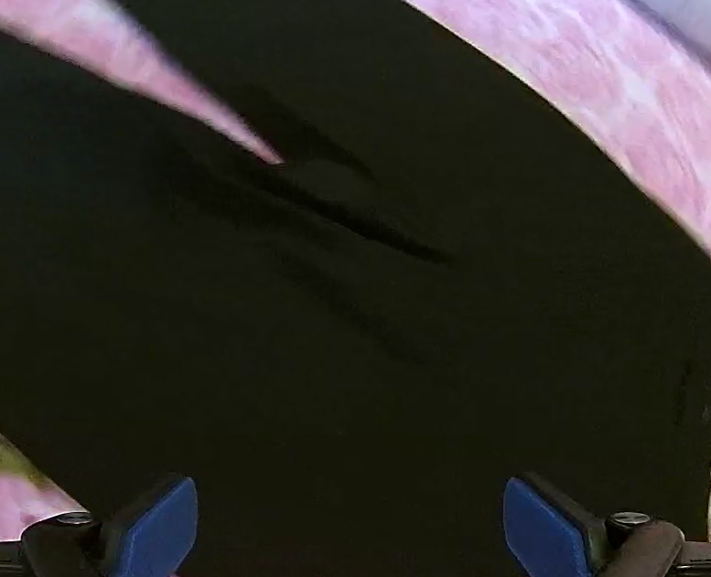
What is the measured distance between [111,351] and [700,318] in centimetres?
42.5

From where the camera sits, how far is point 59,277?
35.1 centimetres

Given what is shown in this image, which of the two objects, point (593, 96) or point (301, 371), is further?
point (593, 96)

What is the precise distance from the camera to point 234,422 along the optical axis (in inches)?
13.56

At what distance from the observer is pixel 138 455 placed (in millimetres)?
322

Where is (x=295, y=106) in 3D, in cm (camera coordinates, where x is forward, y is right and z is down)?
(45.7, -4.1, -12.7)

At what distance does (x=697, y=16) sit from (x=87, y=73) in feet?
2.178

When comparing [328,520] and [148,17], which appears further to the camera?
[148,17]

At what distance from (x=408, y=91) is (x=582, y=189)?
15.4 centimetres

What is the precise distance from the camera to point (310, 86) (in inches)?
18.54

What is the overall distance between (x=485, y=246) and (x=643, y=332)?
0.135 metres

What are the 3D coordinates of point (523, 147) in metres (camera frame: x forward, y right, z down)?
(0.506, 0.131, -0.109)

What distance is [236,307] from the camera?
37.5cm

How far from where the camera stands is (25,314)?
1.102 ft

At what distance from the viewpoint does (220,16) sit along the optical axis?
1.584ft

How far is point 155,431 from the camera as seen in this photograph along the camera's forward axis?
330 millimetres

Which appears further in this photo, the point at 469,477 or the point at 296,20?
the point at 296,20

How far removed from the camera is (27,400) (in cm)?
31.7

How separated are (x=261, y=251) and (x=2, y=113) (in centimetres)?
19.9

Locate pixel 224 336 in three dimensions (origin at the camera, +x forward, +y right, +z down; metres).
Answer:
(0.366, -0.072, 0.026)

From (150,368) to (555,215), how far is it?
305mm
